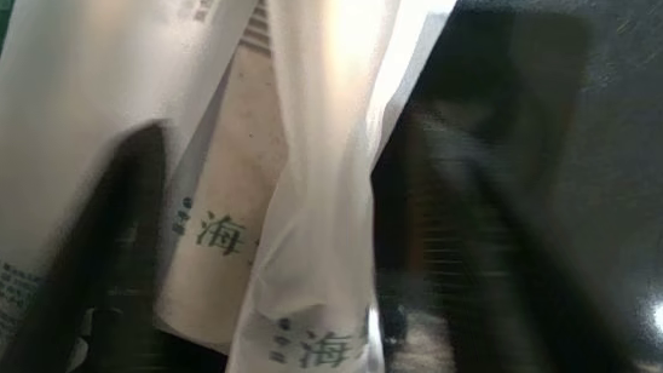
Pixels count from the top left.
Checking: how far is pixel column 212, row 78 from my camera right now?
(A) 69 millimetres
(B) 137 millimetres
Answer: B
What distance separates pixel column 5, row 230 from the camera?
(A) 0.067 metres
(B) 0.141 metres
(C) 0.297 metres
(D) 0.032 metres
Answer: B
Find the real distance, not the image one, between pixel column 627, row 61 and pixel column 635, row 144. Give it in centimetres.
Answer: 1.7 centimetres
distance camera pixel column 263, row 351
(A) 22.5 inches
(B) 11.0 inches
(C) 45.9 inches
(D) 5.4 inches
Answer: D
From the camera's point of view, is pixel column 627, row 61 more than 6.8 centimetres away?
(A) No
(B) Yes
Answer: B
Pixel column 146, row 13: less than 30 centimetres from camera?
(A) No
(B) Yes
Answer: B
